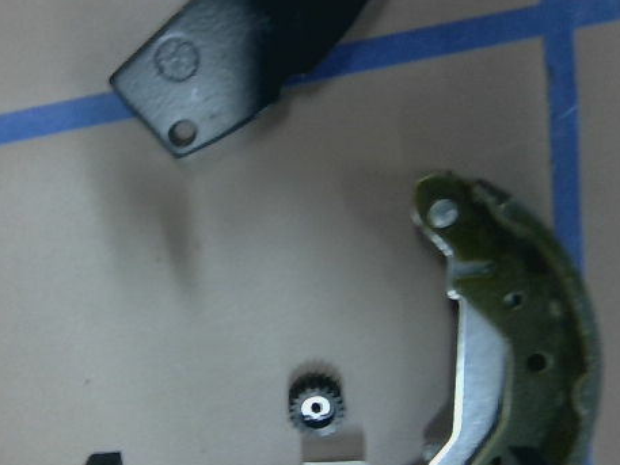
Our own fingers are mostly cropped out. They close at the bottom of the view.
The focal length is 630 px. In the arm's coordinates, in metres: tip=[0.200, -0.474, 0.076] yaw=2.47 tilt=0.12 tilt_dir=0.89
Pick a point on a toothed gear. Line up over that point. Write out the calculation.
Toothed gear: pixel (315, 395)
Going straight down, the gripper lands at: (294, 345)
Gap right in the image ≈ 0.008 m
Gap up in the image ≈ -0.018 m
Image right, in the arm's axes = (cos(yaw), sin(yaw)) = (cos(2.47), sin(2.47)) = (-0.783, 0.622)
Image up, in the arm's axes = (-sin(yaw), cos(yaw)) = (-0.622, -0.783)
Move = gap right × image right + gap up × image up = 0.008 × (-0.783, 0.622) + (-0.018) × (-0.622, -0.783) = (0.005, 0.019) m
New position = tip + move = (0.200, -0.474) + (0.005, 0.019) = (0.205, -0.455) m
Distance to move = √(0.005² + 0.019²) = 0.01965 m
Already lined up (within 0.02 m)? 0.01965 < 0.02, so yes
